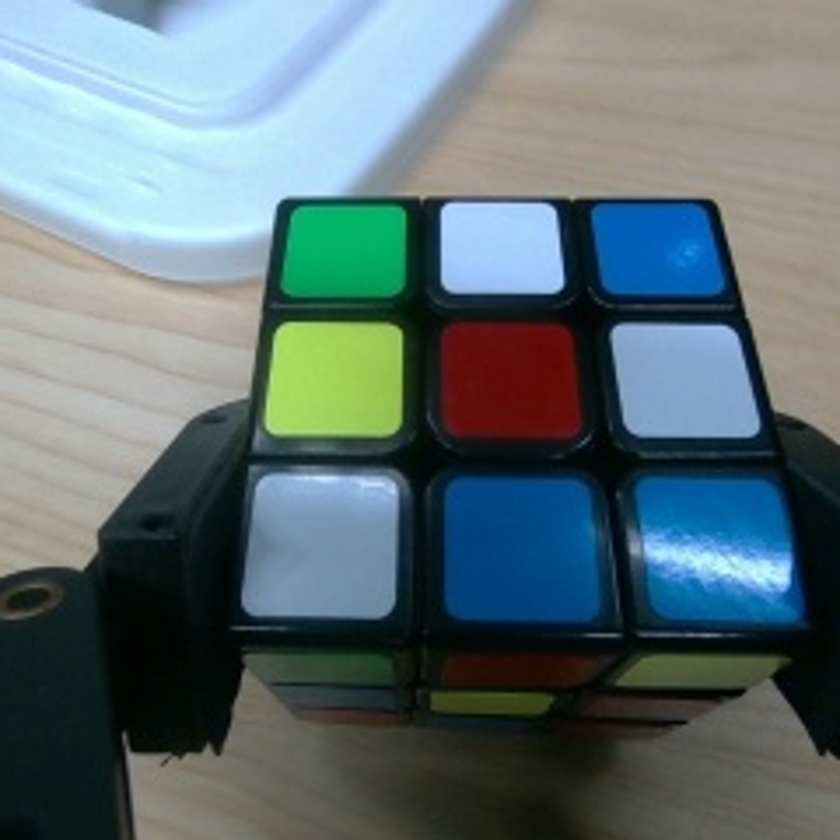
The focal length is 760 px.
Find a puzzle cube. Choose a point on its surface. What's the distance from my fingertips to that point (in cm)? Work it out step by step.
Where the fingertips would meet: at (474, 478), depth ~ 11.2 cm
Puzzle cube: at (512, 411), depth ~ 8.0 cm
Forward = object depth - fingertip depth = 8.0 - 11.2 = -3.2 cm
Right of the fingertips ~ 0.1 cm
Down from the fingertips ~ -0.9 cm
Total distance = sqrt(forward**2 + right**2 + down**2) = sqrt((-3.2)**2 + 0.1**2 + (-0.9)**2) = 3.3 cm
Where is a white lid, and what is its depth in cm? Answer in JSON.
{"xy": [148, 120], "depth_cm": 18.2}
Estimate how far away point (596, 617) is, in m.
0.07
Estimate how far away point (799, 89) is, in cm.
19.9
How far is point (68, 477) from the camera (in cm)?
14.6
